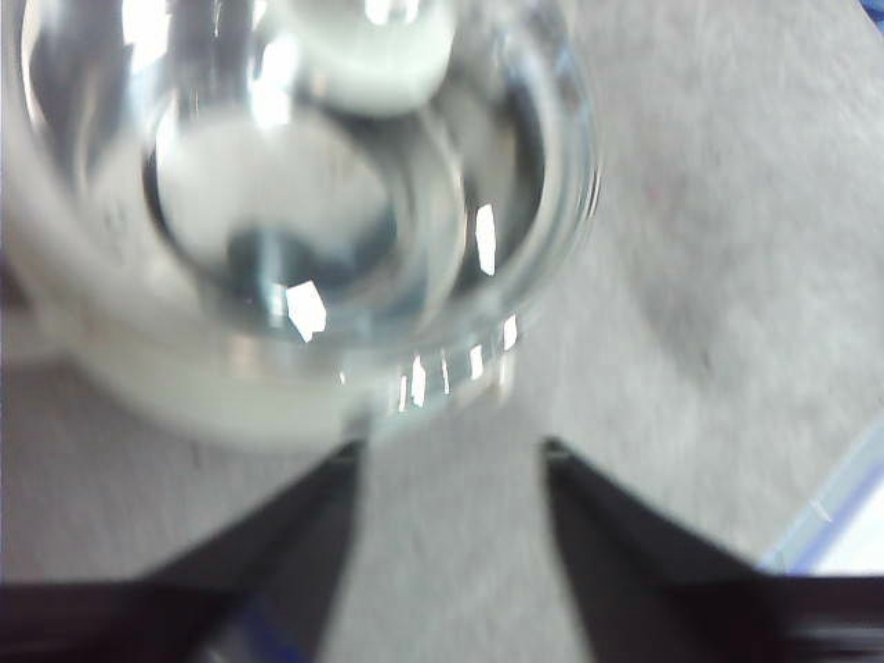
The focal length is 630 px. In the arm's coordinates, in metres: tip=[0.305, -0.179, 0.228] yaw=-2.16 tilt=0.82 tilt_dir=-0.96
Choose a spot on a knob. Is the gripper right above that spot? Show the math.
Knob: pixel (370, 57)
Going straight down, the gripper lands at: (293, 551)
Error right in the picture: about -0.015 m, after correcting for the viewing angle (in raw pixels, the point is right of the landing spot)
Error up in the picture: about 0.143 m
Picture right, in the arm's axes = (cos(yaw), sin(yaw)) = (cos(-2.16), sin(-2.16)) = (-0.556, -0.831)
Picture up, in the arm's axes = (-sin(yaw), cos(yaw)) = (0.831, -0.556)
Move = error right * picture right + error up * picture up = -0.015 * (-0.556, -0.831) + 0.143 * (0.831, -0.556) = (0.127, -0.067) m
Goal = tip + move = (0.305, -0.179) + (0.127, -0.067) = (0.432, -0.246) m
Distance to move = sqrt(0.127^2 + (-0.067)^2) = 0.144 m
Lined up (within 0.02 m)? 0.144 >= 0.02, so no
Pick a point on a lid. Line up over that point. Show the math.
Lid: pixel (297, 207)
Going straight down, the gripper lands at: (293, 551)
Error right in the picture: about -0.020 m
Error up in the picture: about 0.169 m
Picture right, in the arm's axes = (cos(yaw), sin(yaw)) = (cos(-2.16), sin(-2.16)) = (-0.556, -0.831)
Picture up, in the arm's axes = (-sin(yaw), cos(yaw)) = (0.831, -0.556)
Move = error right * picture right + error up * picture up = -0.020 * (-0.556, -0.831) + 0.169 * (0.831, -0.556) = (0.152, -0.077) m
Goal = tip + move = (0.305, -0.179) + (0.152, -0.077) = (0.457, -0.256) m
Distance to move = sqrt(0.152^2 + (-0.077)^2) = 0.170 m
Lined up already (within 0.02 m)? 0.170 >= 0.02, so no
